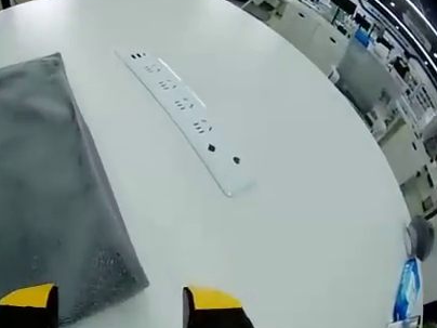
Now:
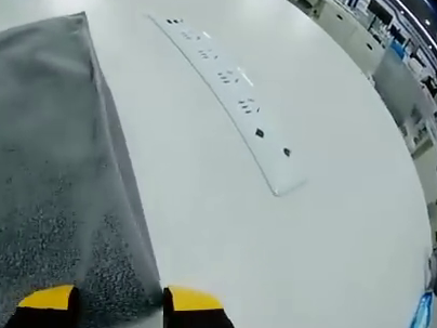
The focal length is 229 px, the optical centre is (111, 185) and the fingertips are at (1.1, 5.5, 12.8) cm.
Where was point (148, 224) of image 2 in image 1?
[129, 234]
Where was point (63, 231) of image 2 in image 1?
[59, 248]
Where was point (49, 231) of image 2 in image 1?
[47, 249]
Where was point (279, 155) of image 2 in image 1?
[229, 163]
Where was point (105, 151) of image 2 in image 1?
[92, 181]
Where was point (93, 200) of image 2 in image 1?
[84, 222]
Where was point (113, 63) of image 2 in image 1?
[86, 98]
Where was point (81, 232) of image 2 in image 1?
[75, 248]
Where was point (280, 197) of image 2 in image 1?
[233, 198]
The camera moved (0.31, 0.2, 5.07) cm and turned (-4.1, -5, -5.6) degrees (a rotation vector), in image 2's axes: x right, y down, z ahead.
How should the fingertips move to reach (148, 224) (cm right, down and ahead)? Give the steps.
Same point in image 1: (129, 234)
Lens distortion: small
With the camera's turn undone = (129, 234) rotated by (4.1, 5, 5.6) degrees = (145, 220)
Shift in y = 220 - 224 = -4 px, too small to triangulate
Depth by eye ≈ 14.8 cm
Right of the camera = (x - centre x) * depth / focal length = (148 - 111) * 14.8 / 229 = 2.4 cm
Down from the camera = (y - centre y) * depth / focal length = (224 - 185) * 14.8 / 229 = 2.5 cm
From the fingertips = (right, down, depth) - fingertips = (2.4, 2.5, 14.8) - (1.1, 5.5, 12.8) = (1.3, -3.0, 2.0) cm
Between the fingers? no
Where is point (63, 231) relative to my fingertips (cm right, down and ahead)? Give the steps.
Same point in image 1: (59, 248)
Lens distortion: too large to triangulate
Depth by eye ≈ 13.8 cm
Right of the camera = (x - centre x) * depth / focal length = (63 - 111) * 13.8 / 229 = -2.9 cm
Down from the camera = (y - centre y) * depth / focal length = (231 - 185) * 13.8 / 229 = 2.8 cm
From the fingertips = (right, down, depth) - fingertips = (-2.9, 2.8, 13.8) - (1.1, 5.5, 12.8) = (-4.0, -2.7, 1.0) cm
Between the fingers? no
